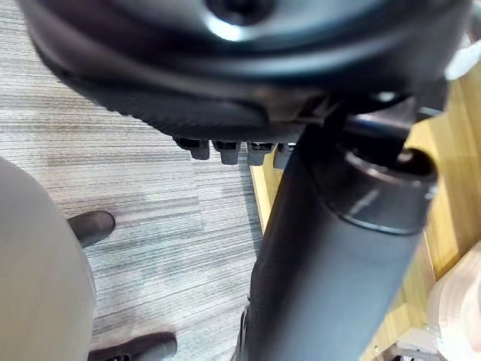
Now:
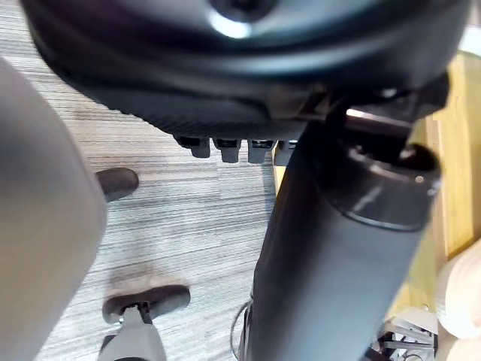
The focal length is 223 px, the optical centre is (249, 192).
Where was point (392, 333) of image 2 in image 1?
[400, 356]
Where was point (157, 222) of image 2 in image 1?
[136, 264]
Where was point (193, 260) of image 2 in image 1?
[178, 302]
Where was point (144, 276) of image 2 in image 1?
[124, 326]
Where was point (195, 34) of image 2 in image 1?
on the gripper
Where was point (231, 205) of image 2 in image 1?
[215, 238]
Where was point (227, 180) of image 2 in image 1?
[210, 213]
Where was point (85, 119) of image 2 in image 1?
[59, 165]
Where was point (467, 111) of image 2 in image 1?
[426, 130]
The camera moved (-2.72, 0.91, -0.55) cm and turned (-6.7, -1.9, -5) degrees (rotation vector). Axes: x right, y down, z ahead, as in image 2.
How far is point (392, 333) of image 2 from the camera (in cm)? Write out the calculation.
Same point in image 1: (400, 356)
Lens distortion: small
Without the rotation = (400, 356) rotated by (6.7, 1.9, 5) degrees = (386, 333)
Shift in x = 386 - 392 = -6 px, too small to triangulate
Estimated depth ≈ 86.0 cm
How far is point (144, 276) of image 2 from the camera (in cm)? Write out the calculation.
Same point in image 1: (124, 326)
Lens distortion: small
Without the rotation = (124, 326) rotated by (6.7, 1.9, 5) degrees = (131, 281)
Shift in x = 131 - 144 = -13 px
Pixels from centre = 131 - 249 = -118 px
Depth = (focal length * move right - pixels from centre * move ahead) / shift = (223 * (-2.72) - (-118) * (-0.55)) / (-13) = (-606.56 - 64.9) / (-13) = -671.46 / (-13) = 51.7 cm
